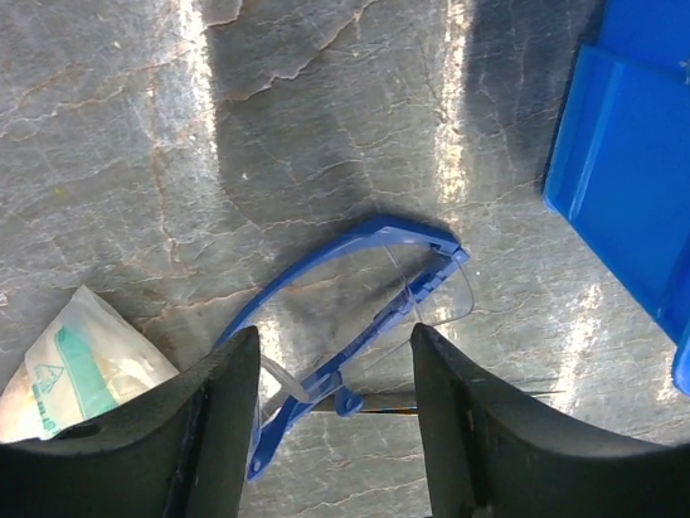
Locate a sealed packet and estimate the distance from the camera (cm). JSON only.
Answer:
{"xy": [69, 373], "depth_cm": 16.3}

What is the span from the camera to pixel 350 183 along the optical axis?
0.166 m

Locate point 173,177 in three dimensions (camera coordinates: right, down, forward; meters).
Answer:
(-0.056, -0.026, 0.160)

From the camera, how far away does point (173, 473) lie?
68 mm

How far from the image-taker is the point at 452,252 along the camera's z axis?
17.9cm

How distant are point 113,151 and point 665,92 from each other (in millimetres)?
151

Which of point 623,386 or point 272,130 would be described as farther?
point 623,386

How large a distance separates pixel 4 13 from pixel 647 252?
177 mm

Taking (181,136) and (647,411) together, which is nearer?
(181,136)

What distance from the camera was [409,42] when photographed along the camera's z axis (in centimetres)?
14.3

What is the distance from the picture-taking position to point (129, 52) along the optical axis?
13.8 cm

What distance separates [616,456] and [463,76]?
0.426ft

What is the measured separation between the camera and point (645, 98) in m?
0.121

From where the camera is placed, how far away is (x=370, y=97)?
0.496ft

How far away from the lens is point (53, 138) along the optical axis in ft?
0.490

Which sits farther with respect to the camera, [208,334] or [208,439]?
[208,334]

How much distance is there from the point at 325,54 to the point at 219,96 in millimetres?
33

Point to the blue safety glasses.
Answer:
[428,246]

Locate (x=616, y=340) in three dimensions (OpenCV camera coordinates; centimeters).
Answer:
(12.2, 3.7, 22.0)
